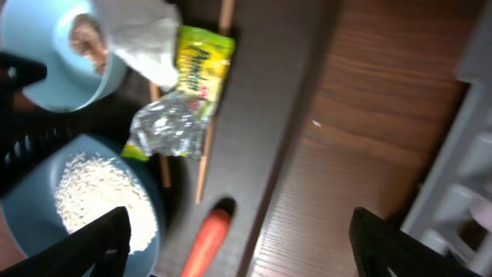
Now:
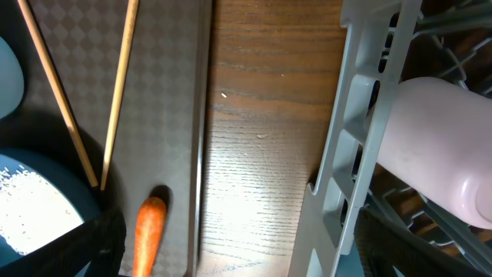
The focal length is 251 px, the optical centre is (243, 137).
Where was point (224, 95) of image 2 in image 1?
[316, 124]
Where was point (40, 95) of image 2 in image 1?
[135, 91]
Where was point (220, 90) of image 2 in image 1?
[313, 118]
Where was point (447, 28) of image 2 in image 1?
out of view
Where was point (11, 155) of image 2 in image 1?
[103, 144]
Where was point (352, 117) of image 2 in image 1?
[473, 174]
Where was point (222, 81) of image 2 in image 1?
[318, 110]
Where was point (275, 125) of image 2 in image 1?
[360, 162]
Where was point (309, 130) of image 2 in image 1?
[394, 173]
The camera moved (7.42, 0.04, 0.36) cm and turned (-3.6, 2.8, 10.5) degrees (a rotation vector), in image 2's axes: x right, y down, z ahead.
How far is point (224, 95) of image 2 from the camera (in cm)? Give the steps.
Match in image 1: (316, 124)
Lens distortion: small
Corrected for the turn = (316, 124) rotated by (3.6, -2.8, -10.5) degrees = (298, 97)
Shift in x = 298 - 224 = 74 px
Pixels from centre = 298 - 243 = 55 px
Depth = (focal length * move right - pixels from centre * move ahead) / shift = (251 * 7.42 - 55 * 0.36) / 74 = (1862.42 - 19.8) / 74 = 1842.62 / 74 = 24.9 cm
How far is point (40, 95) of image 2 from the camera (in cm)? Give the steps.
Match in image 1: (135, 91)
Lens distortion: small
Corrected for the turn = (135, 91) rotated by (3.6, -2.8, -10.5) degrees = (111, 96)
Shift in x = 111 - 40 = 71 px
Pixels from centre = 111 - 243 = -132 px
Depth = (focal length * move right - pixels from centre * move ahead) / shift = (251 * 7.42 - (-132) * 0.36) / 71 = (1862.42 - (-47.52)) / 71 = 1909.94 / 71 = 26.9 cm
